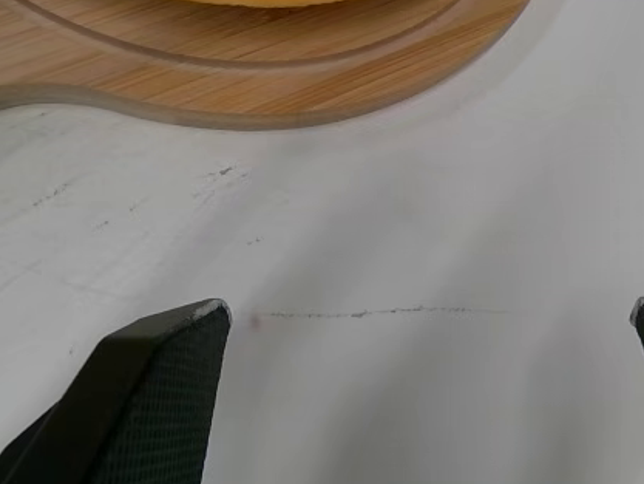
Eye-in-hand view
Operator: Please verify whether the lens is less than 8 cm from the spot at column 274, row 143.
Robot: no
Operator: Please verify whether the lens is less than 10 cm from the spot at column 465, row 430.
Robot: no
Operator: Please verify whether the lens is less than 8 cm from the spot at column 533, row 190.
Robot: no
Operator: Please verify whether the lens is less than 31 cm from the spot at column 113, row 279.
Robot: yes
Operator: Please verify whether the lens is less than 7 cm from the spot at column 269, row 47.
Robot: no
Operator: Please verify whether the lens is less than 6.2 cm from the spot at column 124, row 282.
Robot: no
